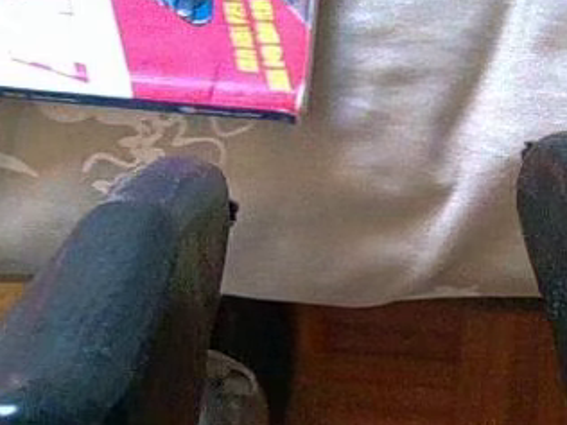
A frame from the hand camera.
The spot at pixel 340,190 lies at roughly 0.247 m from the camera.
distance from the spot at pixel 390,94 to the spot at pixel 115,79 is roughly 0.086 m
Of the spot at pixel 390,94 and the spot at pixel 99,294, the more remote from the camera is the spot at pixel 390,94.
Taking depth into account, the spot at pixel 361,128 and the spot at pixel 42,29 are 0.104 m apart.
